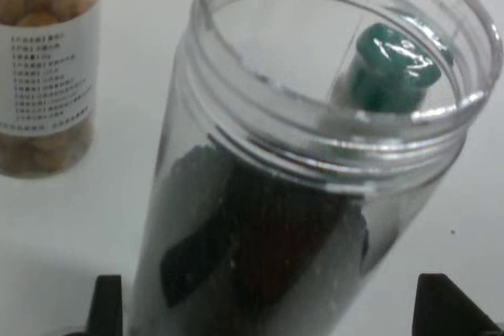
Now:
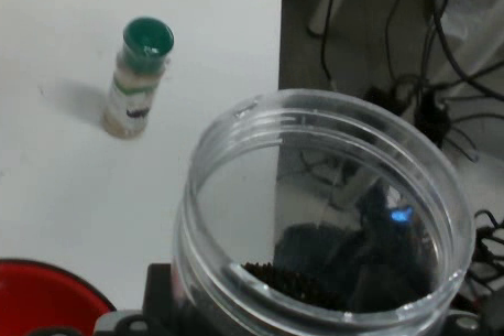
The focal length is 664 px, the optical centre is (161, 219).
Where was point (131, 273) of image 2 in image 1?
out of view
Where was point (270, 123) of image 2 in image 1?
out of view
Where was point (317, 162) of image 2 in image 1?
out of view
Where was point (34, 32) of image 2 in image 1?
[163, 75]
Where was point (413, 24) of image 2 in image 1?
out of view
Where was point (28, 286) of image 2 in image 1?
out of view
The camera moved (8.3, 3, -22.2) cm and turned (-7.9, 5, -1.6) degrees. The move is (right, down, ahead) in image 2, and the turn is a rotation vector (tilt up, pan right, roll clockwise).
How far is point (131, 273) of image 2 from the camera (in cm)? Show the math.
Same point in image 1: out of view, so can't triangulate
Depth ~ 49.8 cm
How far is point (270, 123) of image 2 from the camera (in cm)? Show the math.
Same point in image 1: out of view, so can't triangulate
Depth ~ 18.0 cm
